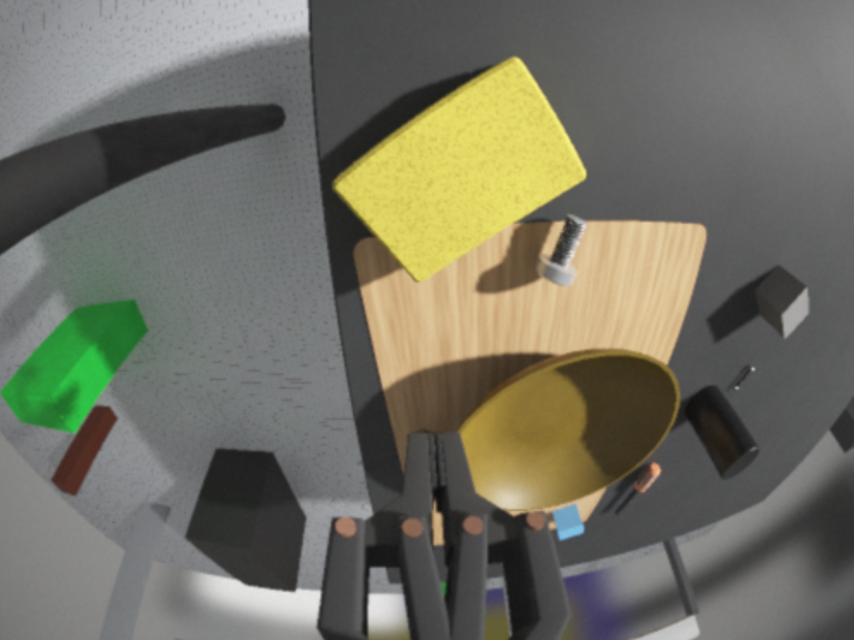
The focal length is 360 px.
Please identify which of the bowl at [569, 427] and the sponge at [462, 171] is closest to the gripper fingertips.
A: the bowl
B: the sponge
B
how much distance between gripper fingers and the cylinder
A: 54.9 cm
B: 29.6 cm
B
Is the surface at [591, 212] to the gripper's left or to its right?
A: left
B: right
B
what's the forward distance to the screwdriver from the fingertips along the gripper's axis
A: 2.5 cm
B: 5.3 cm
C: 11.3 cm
C
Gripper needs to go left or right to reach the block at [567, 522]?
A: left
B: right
B
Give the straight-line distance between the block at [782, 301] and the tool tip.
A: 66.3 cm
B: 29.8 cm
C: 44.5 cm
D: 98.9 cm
B
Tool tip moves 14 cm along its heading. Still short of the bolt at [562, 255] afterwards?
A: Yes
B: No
B
